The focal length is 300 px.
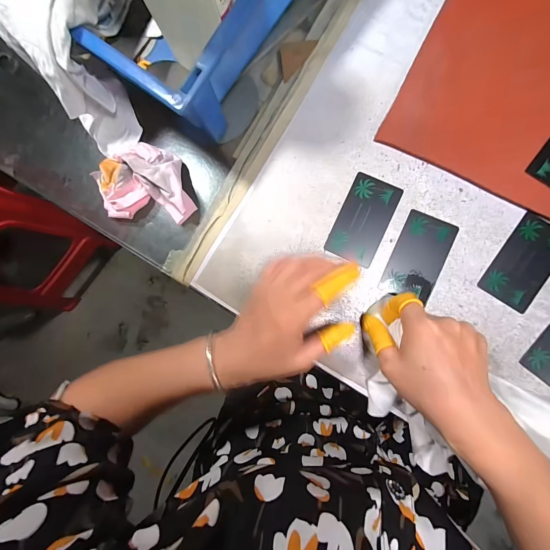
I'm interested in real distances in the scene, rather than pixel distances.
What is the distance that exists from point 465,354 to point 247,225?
21.9 centimetres

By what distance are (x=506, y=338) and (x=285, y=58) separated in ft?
1.180

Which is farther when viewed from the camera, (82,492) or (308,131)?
(308,131)

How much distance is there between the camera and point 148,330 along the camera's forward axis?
111.0 cm

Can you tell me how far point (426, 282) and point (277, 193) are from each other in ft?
0.561

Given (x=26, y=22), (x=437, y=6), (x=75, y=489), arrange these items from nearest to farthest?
(x=75, y=489), (x=26, y=22), (x=437, y=6)

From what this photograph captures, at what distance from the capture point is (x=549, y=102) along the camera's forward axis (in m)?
0.281

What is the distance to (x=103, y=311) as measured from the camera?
1.117 metres

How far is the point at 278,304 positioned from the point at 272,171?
14.8 centimetres

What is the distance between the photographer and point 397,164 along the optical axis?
0.975 ft

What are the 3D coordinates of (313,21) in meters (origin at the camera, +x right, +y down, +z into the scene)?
(0.041, -0.270, 0.315)

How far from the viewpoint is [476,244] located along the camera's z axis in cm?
28.6

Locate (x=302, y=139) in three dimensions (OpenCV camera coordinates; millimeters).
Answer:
(29, -141, 308)

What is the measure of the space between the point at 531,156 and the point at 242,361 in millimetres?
328

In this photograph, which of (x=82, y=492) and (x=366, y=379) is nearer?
(x=82, y=492)

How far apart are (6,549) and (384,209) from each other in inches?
13.87

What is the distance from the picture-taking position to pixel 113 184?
30.1 cm

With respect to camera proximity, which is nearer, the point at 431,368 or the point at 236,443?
the point at 431,368

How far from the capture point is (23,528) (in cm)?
16.4

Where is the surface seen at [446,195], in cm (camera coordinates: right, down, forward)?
(16.9, -7.8, 29.2)

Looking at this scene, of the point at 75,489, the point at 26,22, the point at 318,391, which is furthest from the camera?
the point at 318,391

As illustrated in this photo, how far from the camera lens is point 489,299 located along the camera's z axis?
0.924ft

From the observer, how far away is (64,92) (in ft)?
0.895
